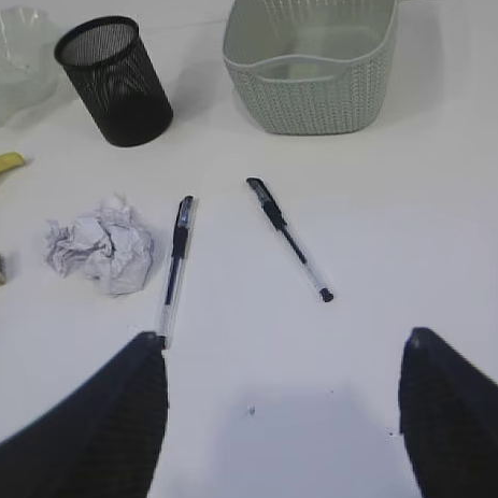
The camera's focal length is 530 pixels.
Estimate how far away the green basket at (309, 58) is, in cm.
46.8
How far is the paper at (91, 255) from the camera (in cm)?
47.3
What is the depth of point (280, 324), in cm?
40.4
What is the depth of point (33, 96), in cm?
63.3
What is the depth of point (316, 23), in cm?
61.8
